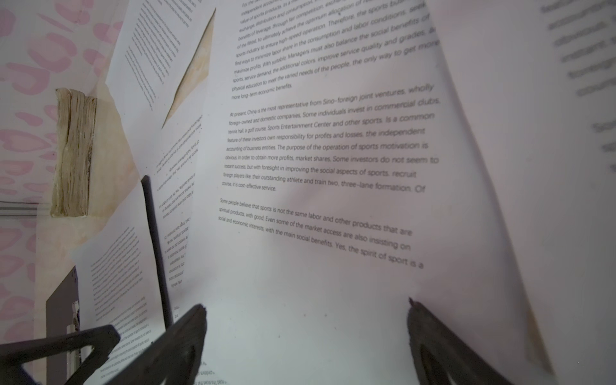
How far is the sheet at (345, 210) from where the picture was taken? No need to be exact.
Approximately 117 mm.
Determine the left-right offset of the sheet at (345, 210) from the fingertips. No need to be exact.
That's 23 mm right.
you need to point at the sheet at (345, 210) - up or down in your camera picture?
Up in the wrist-cam view.
